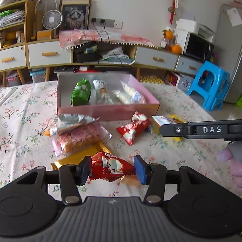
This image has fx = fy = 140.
- Who's farther from the camera here, the red packet at <111, 167> or the surface at <7, 107>?
[A] the surface at <7, 107> [B] the red packet at <111, 167>
- A
- Who's farther from the camera here, the surface at <190, 188> or the surface at <209, 162>?
[A] the surface at <190, 188> [B] the surface at <209, 162>
- B
- Who's farther from the camera here, the surface at <203, 161> or the surface at <71, 140>?
[A] the surface at <203, 161> [B] the surface at <71, 140>
- A
- Who's farther from the camera here, the surface at <193, 73> or the surface at <48, 142>?
[A] the surface at <48, 142> [B] the surface at <193, 73>
- B
- How much distance lies between the red packet at <111, 167> and the surface at <193, 73>, point to point?
[A] 783 millimetres [B] 1628 millimetres [C] 377 millimetres
- B
- How far is the surface at <190, 188> away from the surface at <203, 161>?
[A] 188 millimetres [B] 265 millimetres
- B
